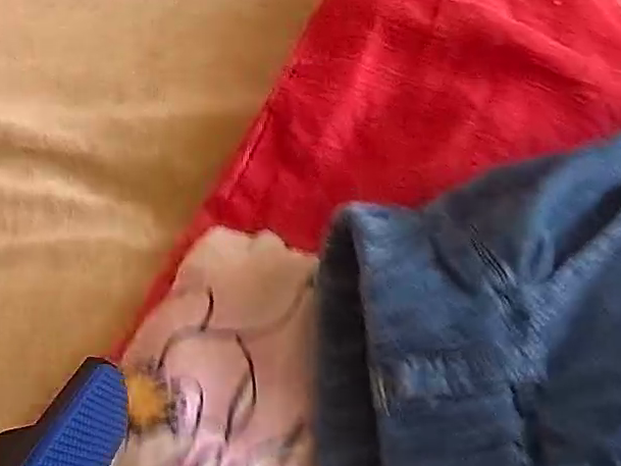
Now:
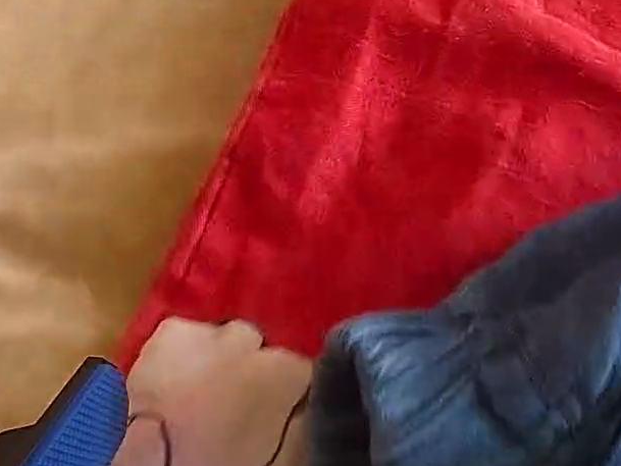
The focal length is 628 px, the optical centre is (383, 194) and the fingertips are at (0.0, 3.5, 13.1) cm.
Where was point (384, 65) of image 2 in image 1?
[386, 52]
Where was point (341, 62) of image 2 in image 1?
[354, 49]
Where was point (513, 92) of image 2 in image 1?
[483, 75]
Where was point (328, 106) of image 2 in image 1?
[343, 79]
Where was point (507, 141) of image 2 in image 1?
[477, 110]
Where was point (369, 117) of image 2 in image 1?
[373, 89]
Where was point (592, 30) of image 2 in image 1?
[549, 32]
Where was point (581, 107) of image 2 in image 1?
[537, 88]
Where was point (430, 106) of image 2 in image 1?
[419, 83]
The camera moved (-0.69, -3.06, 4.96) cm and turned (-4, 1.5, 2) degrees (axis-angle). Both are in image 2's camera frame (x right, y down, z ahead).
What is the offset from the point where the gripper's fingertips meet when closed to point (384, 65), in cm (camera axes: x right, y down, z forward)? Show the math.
In image 1: (386, 52)
Lens distortion: small
With the camera's turn undone = (386, 52) rotated by (4, -1.5, -2) degrees = (364, 5)
Shift in y = 5 − 65 = -60 px
Pixels from centre = 5 − 194 = -189 px
Depth = (focal length × move down − pixels from centre × move ahead) / shift = (628 × (-3.06) − (-189) × 4.96) / (-60) = (-1921.68 − (-937.44)) / (-60) = -984.24 / (-60) = 16.4 cm
Right of the camera = (x − centre x) × depth / focal length = (384 − 383) × 16.4 / 628 = 0.0 cm
Down from the camera = (y − centre y) × depth / focal length = (65 − 194) × 16.4 / 628 = -3.4 cm
From the fingertips = (right, down, depth) − fingertips = (0.0, -3.4, 16.4) − (0.0, 3.5, 13.1) = (0.0, -6.9, 3.3) cm
Between the fingers? no
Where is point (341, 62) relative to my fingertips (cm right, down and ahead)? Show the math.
In image 1: (354, 49)
Lens distortion: small
With the camera's turn undone = (354, 49) rotated by (4, -1.5, -2) degrees = (331, 3)
Shift in y = 3 − 62 = -59 px
Pixels from centre = 3 − 194 = -191 px
Depth = (focal length × move down − pixels from centre × move ahead) / shift = (628 × (-3.06) − (-191) × 4.96) / (-59) = (-1921.68 − (-947.36)) / (-59) = -974.32 / (-59) = 16.5 cm
Right of the camera = (x − centre x) × depth / focal length = (341 − 383) × 16.5 / 628 = -1.1 cm
Down from the camera = (y − centre y) × depth / focal length = (62 − 194) × 16.5 / 628 = -3.5 cm
From the fingertips = (right, down, depth) − fingertips = (-1.1, -3.5, 16.5) − (0.0, 3.5, 13.1) = (-1.1, -7.0, 3.4) cm
Between the fingers? no
